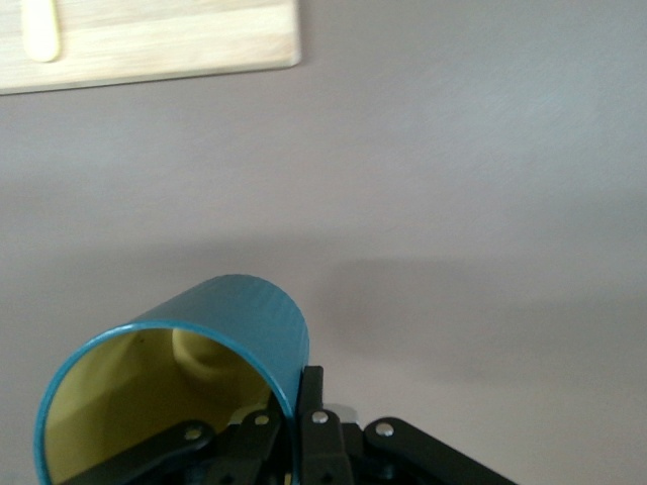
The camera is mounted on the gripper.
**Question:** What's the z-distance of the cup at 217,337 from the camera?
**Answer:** I'd say 12 centimetres.

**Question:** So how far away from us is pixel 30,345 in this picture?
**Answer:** About 33 centimetres from the camera.

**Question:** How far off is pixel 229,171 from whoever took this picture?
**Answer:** The depth is 29 centimetres.

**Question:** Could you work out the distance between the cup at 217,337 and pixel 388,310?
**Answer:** 19 centimetres or so.

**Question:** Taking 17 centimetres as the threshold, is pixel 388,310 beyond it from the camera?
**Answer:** Yes

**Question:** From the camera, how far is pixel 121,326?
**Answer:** The camera is 13 centimetres from pixel 121,326.

